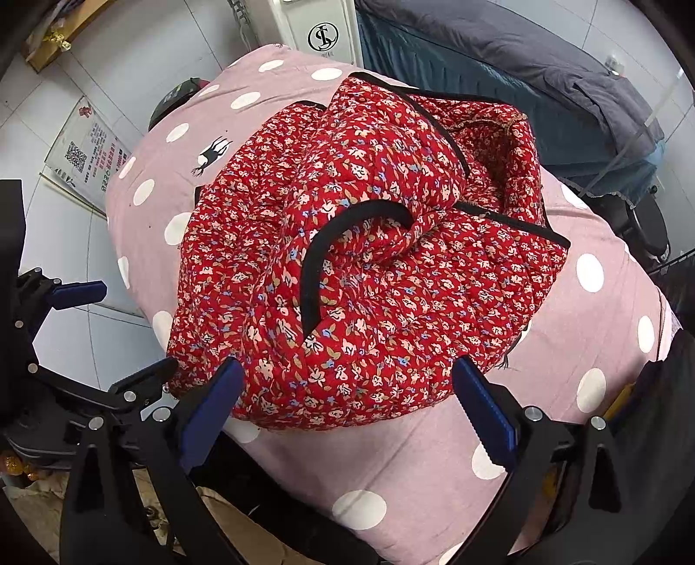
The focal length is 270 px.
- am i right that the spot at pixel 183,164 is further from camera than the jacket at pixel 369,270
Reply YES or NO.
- YES
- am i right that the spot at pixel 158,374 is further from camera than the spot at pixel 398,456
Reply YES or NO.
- NO
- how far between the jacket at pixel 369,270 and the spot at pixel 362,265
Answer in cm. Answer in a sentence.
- It's about 1.4cm.
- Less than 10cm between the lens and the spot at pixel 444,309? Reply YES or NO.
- NO
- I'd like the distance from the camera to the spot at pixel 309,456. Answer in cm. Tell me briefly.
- 29.4cm from the camera.
